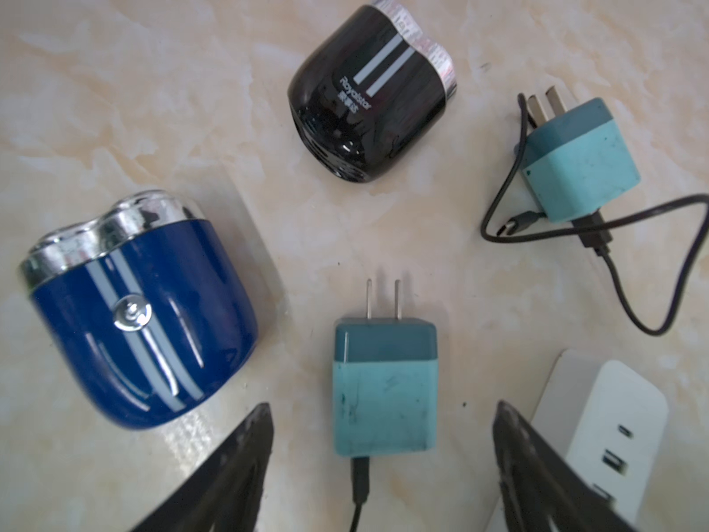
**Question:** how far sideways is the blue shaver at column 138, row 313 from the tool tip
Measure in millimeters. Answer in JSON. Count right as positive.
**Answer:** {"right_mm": -77}

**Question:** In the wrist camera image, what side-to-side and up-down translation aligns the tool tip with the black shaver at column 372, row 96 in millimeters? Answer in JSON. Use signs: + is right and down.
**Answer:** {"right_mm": -5, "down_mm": -88}

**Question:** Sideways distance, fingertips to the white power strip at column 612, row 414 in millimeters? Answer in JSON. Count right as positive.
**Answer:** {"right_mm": 99}

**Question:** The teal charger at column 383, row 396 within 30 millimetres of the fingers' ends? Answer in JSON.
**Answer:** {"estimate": true}

